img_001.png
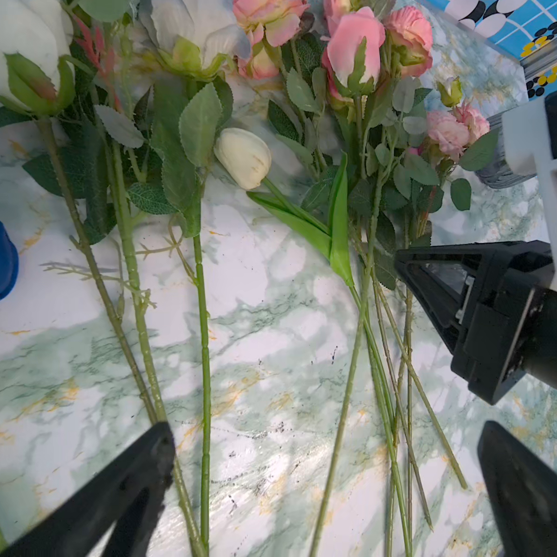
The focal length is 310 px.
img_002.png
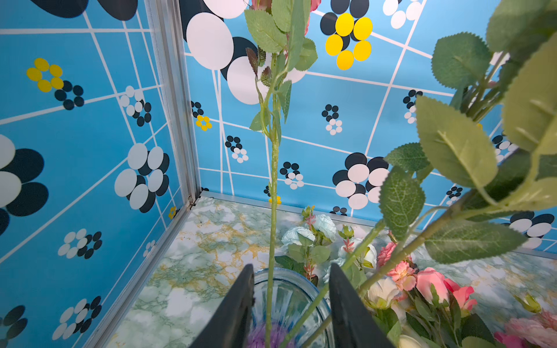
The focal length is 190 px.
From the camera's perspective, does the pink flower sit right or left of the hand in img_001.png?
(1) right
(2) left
(1)

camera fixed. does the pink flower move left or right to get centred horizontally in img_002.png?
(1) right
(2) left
(2)

